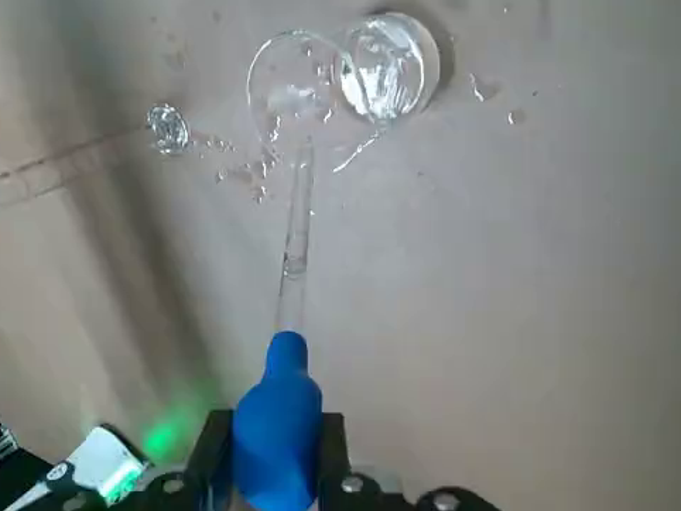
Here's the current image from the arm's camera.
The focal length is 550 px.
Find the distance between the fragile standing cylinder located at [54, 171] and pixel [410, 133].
31.7 cm.

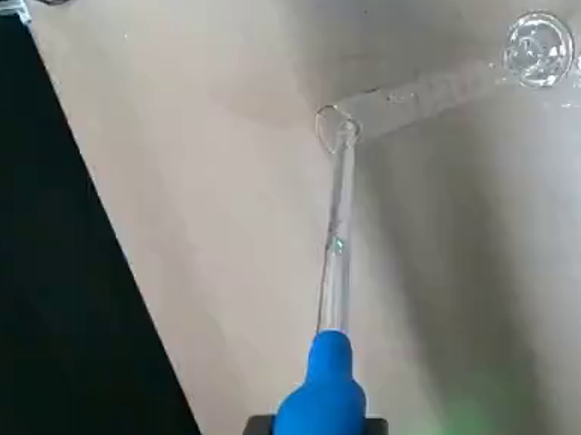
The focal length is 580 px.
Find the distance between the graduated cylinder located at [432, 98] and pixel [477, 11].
16.2 cm.

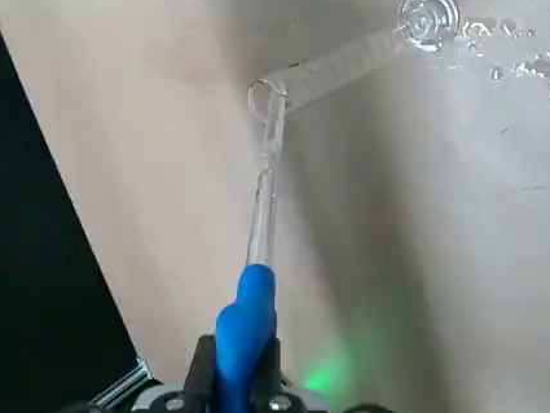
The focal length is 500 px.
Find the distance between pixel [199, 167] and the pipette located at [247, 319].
71.4 cm.

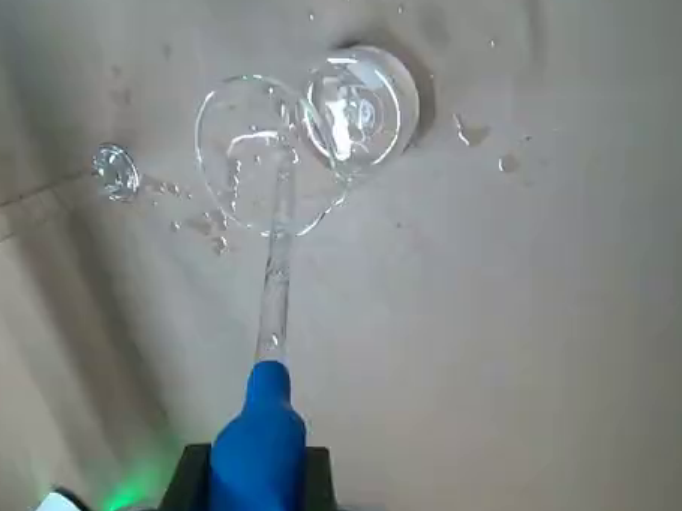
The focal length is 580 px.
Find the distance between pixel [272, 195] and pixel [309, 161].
5.0 cm.

